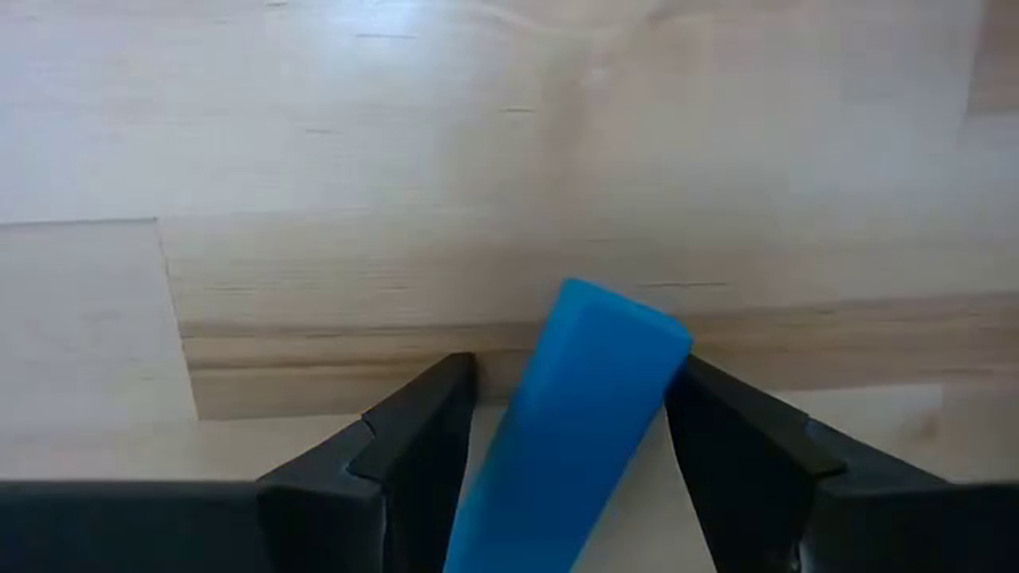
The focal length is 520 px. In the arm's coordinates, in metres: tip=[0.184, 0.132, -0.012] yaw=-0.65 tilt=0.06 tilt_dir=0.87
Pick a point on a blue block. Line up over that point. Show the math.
Blue block: at (566, 430)
Going straight down, the gripper lands at: (567, 377)
Offset right in the picture ≈ -0.002 m
Offset up in the picture ≈ -0.002 m
Picture right, in the arm's axes = (cos(yaw), sin(yaw)) = (cos(-0.65), sin(-0.65)) = (0.796, -0.605)
Picture up, in the arm's axes = (-sin(yaw), cos(yaw)) = (0.605, 0.796)
Move = offset right × picture right + offset up × picture up = -0.002 × (0.796, -0.605) + (-0.002) × (0.605, 0.796) = (-0.003, 0.000) m
Goal = tip + move = (0.184, 0.132) + (-0.003, 0.000) = (0.181, 0.132) m
Length of the move = √((-0.003)² + 0.000²) = 0.003 m
Lined up before moving (within 0.02 m)? 0.003 < 0.02, so yes
